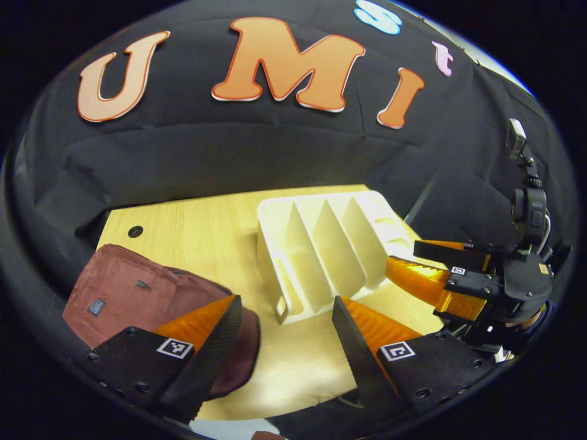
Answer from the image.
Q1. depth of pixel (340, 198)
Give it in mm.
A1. Around 458 mm.

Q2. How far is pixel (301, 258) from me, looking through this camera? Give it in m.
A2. Roughly 0.46 m.

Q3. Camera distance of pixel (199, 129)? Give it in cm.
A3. It's roughly 42 cm from the lens.

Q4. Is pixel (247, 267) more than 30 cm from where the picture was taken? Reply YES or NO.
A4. YES

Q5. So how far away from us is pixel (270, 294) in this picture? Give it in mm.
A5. Close to 398 mm.

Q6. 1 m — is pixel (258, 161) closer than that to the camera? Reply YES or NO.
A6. YES

